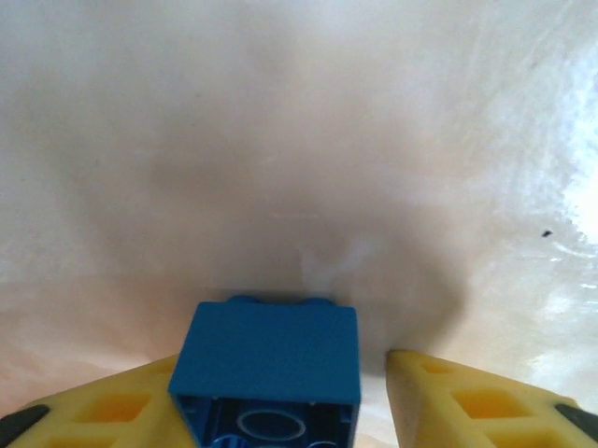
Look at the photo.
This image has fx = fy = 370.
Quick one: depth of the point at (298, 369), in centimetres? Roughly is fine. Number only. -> 6
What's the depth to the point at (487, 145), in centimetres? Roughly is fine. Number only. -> 5
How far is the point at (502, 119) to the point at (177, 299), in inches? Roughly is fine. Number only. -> 3
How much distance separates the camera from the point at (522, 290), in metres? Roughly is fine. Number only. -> 0.07
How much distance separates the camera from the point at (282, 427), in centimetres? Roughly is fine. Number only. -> 7
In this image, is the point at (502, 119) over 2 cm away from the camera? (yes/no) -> yes
